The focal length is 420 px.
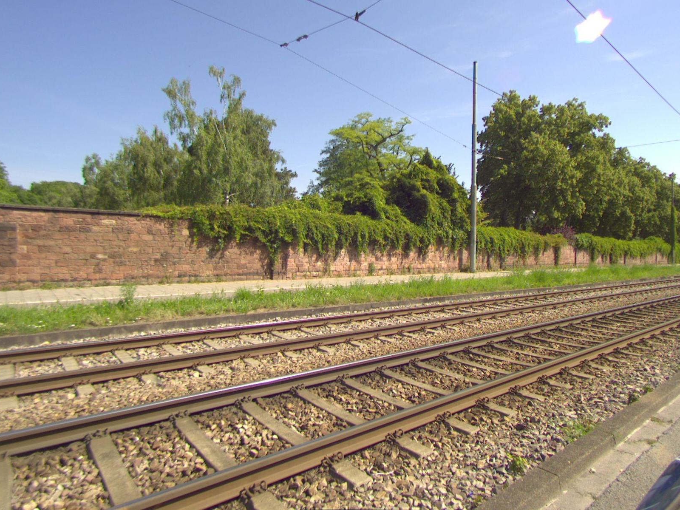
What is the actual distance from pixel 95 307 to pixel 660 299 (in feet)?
50.8

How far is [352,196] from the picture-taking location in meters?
19.0

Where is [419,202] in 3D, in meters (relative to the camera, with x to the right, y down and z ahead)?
(3.91, -2.48, 20.71)

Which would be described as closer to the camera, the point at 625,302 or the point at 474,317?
the point at 474,317

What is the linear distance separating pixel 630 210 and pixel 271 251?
4998cm

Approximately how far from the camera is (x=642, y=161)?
199 ft

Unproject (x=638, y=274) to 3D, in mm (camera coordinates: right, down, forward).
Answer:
(17114, 1070, 23806)

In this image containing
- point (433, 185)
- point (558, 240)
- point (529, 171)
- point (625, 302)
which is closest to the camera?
point (625, 302)

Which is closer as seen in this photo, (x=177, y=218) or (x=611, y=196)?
(x=177, y=218)

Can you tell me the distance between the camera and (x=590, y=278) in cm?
1976

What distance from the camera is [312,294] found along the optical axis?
34.1 ft

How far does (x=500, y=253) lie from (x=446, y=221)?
6247 millimetres

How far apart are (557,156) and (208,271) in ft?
106

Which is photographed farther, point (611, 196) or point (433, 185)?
point (611, 196)

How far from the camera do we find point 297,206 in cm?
1765

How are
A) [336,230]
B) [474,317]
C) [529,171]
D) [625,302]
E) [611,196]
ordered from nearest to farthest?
[474,317]
[625,302]
[336,230]
[529,171]
[611,196]

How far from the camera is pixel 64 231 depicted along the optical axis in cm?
1164

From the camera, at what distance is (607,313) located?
10.3 meters

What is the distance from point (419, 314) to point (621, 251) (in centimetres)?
4317

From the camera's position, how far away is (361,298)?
10.7 metres

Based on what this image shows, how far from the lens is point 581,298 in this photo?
42.8ft

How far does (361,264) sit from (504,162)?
25.1 meters

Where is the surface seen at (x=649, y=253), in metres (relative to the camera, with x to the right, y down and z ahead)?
(37.99, -0.17, 50.90)
